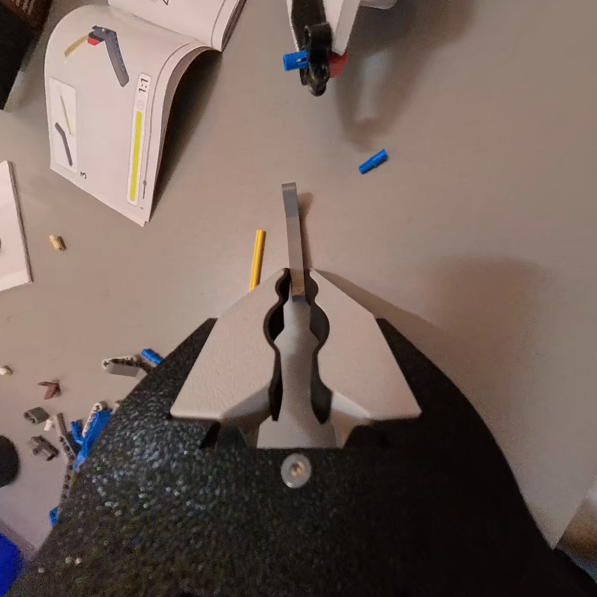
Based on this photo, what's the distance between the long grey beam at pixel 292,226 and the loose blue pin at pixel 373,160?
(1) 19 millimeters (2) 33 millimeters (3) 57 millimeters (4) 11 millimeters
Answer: (3) 57 millimeters
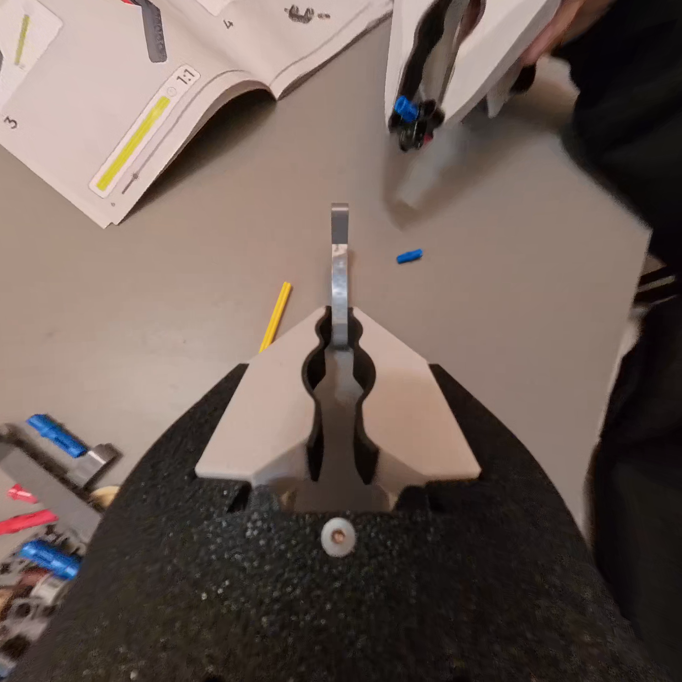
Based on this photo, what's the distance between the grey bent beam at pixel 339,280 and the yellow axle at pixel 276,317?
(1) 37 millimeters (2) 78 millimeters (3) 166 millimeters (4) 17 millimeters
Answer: (1) 37 millimeters
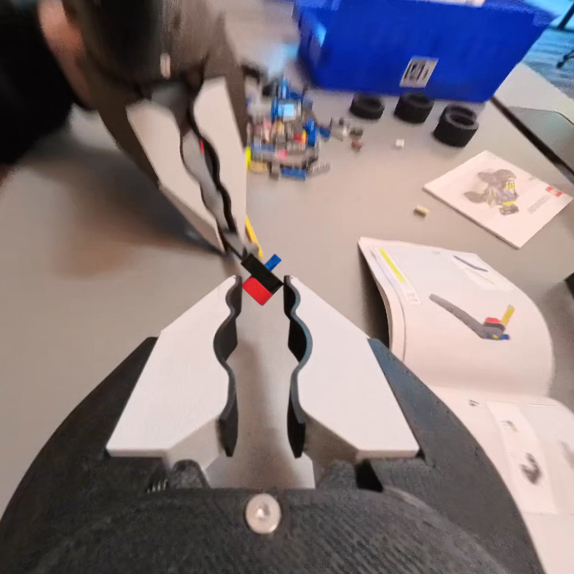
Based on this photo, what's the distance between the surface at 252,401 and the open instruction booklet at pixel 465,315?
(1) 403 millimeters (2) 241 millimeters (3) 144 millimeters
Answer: (3) 144 millimeters
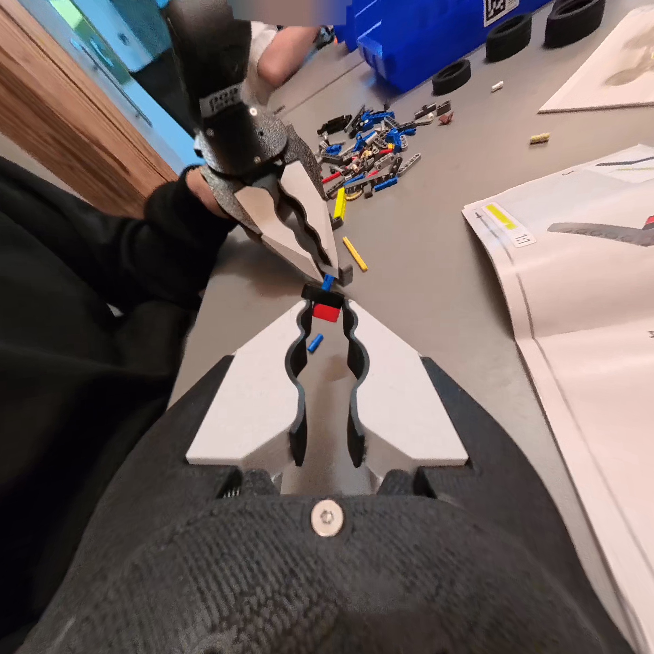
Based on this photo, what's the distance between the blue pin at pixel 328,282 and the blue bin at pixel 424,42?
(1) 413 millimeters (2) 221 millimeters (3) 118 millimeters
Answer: (1) 413 millimeters
